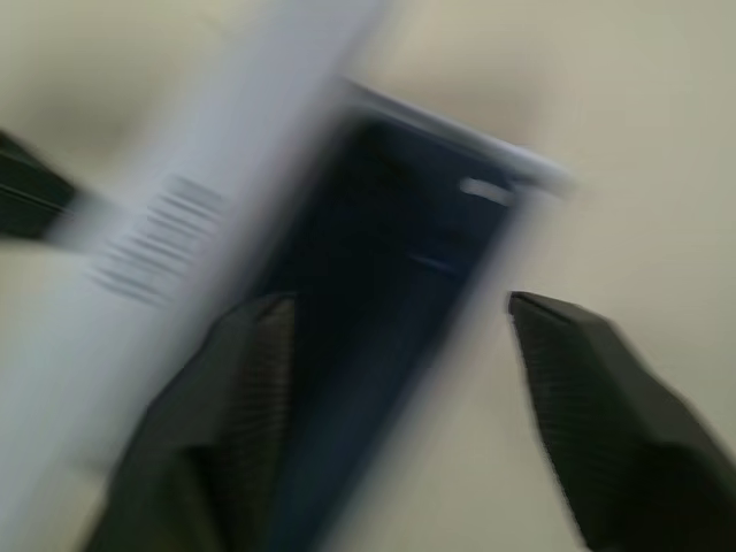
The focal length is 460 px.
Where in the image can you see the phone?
(380,229)

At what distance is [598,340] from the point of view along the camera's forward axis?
0.071 metres

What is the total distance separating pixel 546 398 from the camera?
0.083 m

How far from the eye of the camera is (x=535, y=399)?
88 mm

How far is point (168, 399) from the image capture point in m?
0.064

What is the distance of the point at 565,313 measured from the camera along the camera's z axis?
80 mm

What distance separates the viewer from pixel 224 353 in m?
0.068

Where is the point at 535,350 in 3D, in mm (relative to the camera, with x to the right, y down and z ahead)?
(34, 15, 88)

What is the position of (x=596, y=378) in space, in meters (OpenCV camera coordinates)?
(0.035, 0.015, 0.067)

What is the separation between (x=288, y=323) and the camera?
93mm

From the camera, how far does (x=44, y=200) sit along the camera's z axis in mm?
115
